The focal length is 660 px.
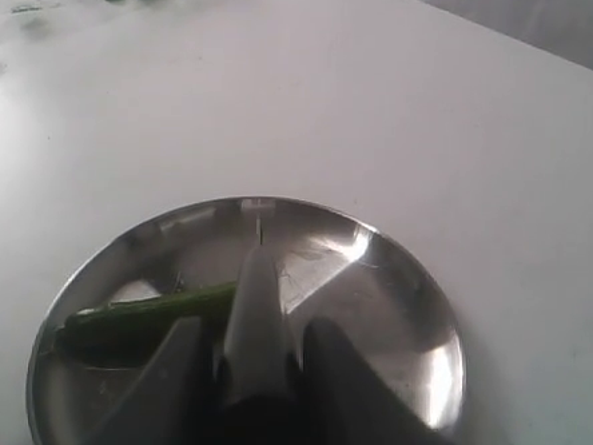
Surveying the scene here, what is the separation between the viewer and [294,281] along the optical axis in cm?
45.8

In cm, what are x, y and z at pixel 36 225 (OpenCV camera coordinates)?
(-19.8, 0.2, 49.0)

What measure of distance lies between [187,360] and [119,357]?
12.64 inches

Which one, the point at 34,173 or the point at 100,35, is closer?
the point at 34,173

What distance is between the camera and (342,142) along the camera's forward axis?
0.58 meters

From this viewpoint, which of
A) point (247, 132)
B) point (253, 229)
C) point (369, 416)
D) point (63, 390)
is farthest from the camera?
point (247, 132)

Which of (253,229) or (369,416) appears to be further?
(253,229)

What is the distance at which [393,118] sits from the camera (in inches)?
23.92

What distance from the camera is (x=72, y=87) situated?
0.63 metres

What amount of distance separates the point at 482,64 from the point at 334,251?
315 millimetres

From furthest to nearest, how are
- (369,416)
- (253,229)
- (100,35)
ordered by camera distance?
(100,35) > (253,229) > (369,416)

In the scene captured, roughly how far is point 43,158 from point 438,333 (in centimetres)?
35.2

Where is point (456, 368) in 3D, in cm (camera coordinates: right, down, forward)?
(9.5, 8.7, 40.9)

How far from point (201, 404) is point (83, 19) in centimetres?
74.0

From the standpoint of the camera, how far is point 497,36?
0.72m

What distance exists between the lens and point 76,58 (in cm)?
67.6

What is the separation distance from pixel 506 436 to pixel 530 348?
6.6 cm

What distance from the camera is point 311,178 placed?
21.33 inches

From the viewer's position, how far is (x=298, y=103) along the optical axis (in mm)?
622

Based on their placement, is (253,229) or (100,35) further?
(100,35)

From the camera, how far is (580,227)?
0.51m

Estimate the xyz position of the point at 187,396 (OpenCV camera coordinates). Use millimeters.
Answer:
(-14, 23, 88)

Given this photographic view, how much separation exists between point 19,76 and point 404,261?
1.423 feet
